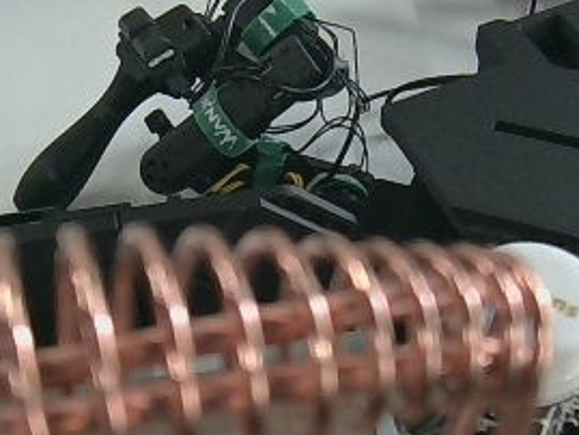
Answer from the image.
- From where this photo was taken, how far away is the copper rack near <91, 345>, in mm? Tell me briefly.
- From the viewpoint of this photo, the copper rack near <91, 345> is 97 mm away.
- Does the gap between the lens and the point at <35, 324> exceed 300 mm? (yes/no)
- Yes.
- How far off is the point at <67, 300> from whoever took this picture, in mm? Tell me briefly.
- Relative to the camera, the point at <67, 300> sits at a depth of 100 mm.
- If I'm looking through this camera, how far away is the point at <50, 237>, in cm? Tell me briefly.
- The point at <50, 237> is at a depth of 42.2 cm.
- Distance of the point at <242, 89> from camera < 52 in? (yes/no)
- Yes.
